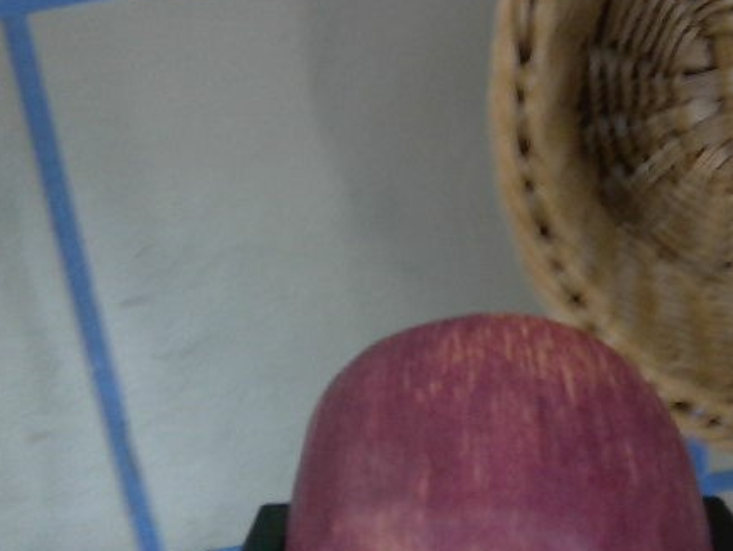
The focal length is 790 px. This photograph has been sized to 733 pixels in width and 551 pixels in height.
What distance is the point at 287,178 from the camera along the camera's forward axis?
0.994ft

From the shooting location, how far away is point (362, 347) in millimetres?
320

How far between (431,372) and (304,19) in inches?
7.37

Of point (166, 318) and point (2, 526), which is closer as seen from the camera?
point (166, 318)

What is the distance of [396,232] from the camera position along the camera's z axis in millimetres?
306

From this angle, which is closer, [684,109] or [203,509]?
[684,109]

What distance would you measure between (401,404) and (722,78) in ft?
0.686

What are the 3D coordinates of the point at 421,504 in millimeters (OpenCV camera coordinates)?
(9, 37, 127)

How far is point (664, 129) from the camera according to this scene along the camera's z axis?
28.4 centimetres

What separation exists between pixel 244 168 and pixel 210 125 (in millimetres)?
20

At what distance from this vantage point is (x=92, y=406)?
1.093ft

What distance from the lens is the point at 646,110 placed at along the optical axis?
11.18 inches

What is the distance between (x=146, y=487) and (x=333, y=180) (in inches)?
6.06

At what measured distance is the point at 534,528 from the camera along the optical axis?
0.122 m

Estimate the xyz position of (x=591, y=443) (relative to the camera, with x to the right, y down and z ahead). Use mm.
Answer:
(37, 27, 126)

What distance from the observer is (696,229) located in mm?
294

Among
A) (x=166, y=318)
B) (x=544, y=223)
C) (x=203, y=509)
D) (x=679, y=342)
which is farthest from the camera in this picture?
(x=203, y=509)

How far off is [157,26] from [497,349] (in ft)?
0.686

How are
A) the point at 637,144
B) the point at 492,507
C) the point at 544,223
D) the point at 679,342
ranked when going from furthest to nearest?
1. the point at 637,144
2. the point at 679,342
3. the point at 544,223
4. the point at 492,507

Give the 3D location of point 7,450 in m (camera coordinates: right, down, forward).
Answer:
(-0.148, 0.072, 0.341)

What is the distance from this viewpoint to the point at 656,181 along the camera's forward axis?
29.1 cm

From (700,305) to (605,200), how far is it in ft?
0.173

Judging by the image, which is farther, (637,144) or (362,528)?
(637,144)
